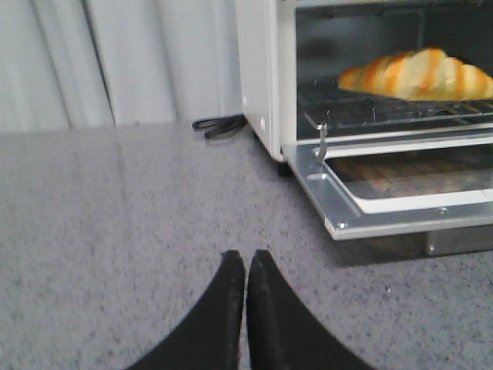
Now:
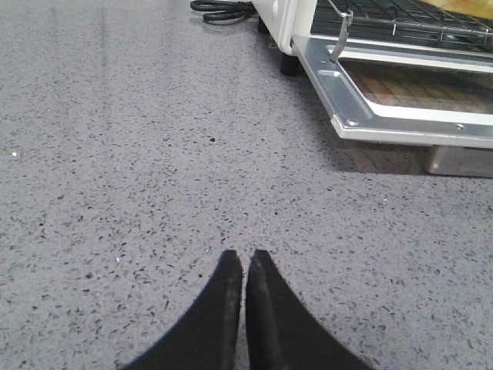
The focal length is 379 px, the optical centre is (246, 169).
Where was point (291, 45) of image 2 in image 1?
[281, 154]
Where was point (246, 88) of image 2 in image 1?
[249, 196]
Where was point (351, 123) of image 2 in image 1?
[341, 225]
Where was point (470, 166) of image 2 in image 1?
[463, 243]
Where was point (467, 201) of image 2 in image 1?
[469, 279]
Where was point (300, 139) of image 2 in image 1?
[303, 239]
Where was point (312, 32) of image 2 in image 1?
[298, 138]
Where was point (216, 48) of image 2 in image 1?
[219, 162]
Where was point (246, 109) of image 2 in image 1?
[250, 217]
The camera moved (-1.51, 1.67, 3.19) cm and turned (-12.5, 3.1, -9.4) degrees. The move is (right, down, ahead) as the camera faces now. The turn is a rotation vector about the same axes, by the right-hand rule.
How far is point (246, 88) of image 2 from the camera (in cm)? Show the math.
In image 1: (249, 196)
Lens distortion: small
With the camera's turn undone = (249, 196) rotated by (12.5, -3.1, 9.4) degrees = (231, 112)
Parallax in y = 112 − 88 = 24 px
Pixels from centre = 112 − 169 = -57 px
Depth = (focal length × move down − pixels from centre × move ahead) ÷ parallax = (379 × 1.67 − (-57) × 3.19) ÷ 24 = (632.93 − (-181.83)) ÷ 24 = 814.76 ÷ 24 = 33.9 cm
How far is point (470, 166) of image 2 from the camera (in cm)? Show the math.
In image 1: (463, 243)
Lens distortion: small
With the camera's turn undone = (463, 243) rotated by (12.5, -3.1, 9.4) degrees = (424, 190)
Parallax in x = 424 − 470 = -46 px
Pixels from centre = 424 − 246 = 178 px
Depth = (focal length × move right − pixels from centre × move ahead) ÷ parallax = (379 × (-1.51) − 178 × 3.19) ÷ (-46) = (-572.29 − 567.82) ÷ (-46) = -1140.11 ÷ (-46) = 24.8 cm
